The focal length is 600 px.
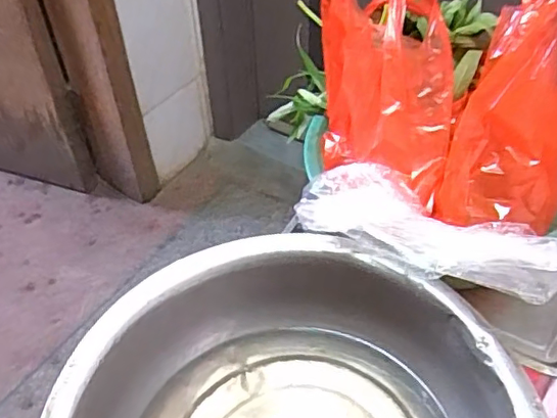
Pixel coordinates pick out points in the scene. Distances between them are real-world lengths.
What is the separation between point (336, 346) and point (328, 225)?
0.467ft

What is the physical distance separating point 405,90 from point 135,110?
36.55 inches

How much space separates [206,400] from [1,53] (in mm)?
1091

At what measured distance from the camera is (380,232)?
0.605 m

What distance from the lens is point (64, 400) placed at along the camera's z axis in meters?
0.539

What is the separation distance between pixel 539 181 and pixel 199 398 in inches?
16.97

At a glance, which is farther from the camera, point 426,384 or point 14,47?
point 14,47

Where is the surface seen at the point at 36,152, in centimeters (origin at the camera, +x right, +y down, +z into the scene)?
(-60.6, -14.0, 156.1)

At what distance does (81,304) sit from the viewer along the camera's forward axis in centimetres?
140.4

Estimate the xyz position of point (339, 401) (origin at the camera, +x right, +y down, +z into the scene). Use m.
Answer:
(0.066, 0.205, 0.637)

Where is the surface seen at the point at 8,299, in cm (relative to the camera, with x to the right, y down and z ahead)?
(-62.1, 21.1, 143.1)

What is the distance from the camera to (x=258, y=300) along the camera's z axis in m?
0.691

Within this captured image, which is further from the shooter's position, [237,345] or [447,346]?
[237,345]

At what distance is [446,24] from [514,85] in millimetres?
139

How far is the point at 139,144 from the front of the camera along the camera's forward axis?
1.516 metres

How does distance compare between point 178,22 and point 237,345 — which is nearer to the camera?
point 237,345

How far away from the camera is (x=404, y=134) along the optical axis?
0.679 meters

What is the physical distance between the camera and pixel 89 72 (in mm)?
1406

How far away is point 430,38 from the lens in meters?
0.675

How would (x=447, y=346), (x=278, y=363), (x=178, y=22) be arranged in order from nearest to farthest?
(x=447, y=346), (x=278, y=363), (x=178, y=22)

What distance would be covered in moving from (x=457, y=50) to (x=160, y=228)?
3.195 ft

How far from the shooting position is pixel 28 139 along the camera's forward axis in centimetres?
152.5

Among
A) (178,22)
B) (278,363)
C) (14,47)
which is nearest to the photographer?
(278,363)
